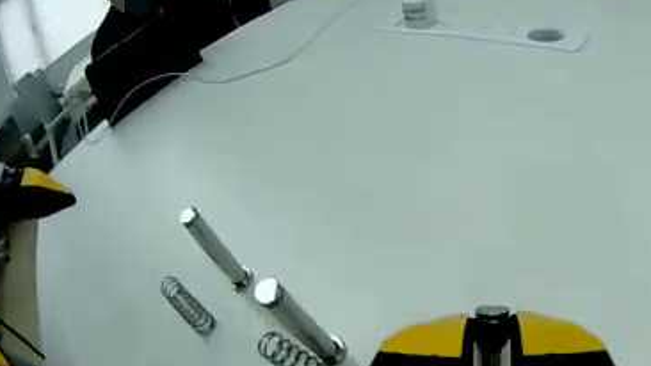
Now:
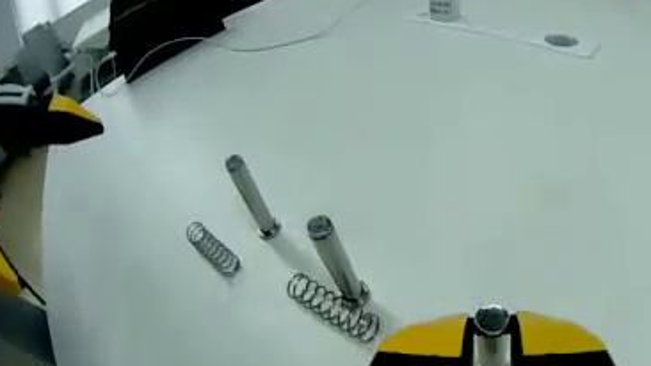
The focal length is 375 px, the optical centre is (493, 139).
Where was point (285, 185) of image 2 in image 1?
[256, 229]
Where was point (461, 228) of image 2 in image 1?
[442, 266]
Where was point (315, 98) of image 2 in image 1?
[287, 127]
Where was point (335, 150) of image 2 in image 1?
[306, 184]
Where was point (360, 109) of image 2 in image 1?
[332, 135]
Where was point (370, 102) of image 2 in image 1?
[343, 126]
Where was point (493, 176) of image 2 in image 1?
[476, 201]
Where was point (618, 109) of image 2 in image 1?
[612, 106]
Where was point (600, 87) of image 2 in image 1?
[591, 83]
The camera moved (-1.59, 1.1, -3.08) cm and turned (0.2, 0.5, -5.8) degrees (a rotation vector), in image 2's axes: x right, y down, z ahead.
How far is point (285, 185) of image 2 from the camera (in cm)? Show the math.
Same point in image 1: (256, 229)
Lens distortion: too large to triangulate
Depth ≈ 23.7 cm
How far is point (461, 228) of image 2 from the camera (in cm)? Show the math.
Same point in image 1: (442, 266)
Lens distortion: too large to triangulate
Depth ≈ 21.5 cm
